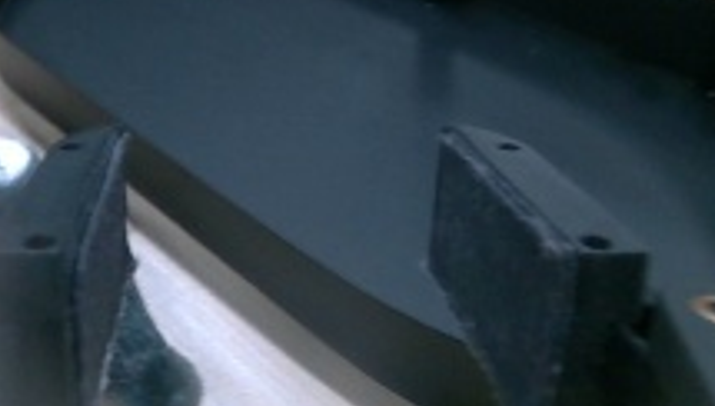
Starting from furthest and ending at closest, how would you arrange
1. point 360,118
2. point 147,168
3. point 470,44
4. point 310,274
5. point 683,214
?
point 470,44 > point 360,118 > point 683,214 > point 147,168 > point 310,274

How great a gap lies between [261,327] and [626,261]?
0.392 ft

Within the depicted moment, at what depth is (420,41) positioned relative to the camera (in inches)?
10.33

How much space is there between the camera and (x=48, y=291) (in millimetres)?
69

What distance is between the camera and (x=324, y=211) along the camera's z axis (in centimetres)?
20.6

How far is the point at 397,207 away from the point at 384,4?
0.339ft

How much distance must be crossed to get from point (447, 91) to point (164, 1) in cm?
11.7

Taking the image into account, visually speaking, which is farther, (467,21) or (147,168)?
(467,21)

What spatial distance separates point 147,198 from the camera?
0.20m

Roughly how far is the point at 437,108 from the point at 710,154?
0.251 feet

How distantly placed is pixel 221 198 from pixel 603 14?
0.499 ft

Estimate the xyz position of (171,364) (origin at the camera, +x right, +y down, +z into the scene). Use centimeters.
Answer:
(-4.0, 3.5, 15.5)

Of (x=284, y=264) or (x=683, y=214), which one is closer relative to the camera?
(x=284, y=264)

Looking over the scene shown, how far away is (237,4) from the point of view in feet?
0.90

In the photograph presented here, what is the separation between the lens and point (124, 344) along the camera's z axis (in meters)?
0.15

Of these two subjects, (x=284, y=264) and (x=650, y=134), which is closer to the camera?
(x=284, y=264)

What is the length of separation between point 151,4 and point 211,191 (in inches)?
5.27

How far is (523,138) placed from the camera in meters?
0.23

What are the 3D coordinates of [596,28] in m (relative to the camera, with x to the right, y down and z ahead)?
(0.079, -0.059, 0.256)

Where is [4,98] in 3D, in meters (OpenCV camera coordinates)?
(-0.121, -0.035, 0.230)

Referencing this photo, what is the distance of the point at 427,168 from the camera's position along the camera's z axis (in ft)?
0.72

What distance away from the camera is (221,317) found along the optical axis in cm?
18.0

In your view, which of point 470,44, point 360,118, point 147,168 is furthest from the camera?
point 470,44
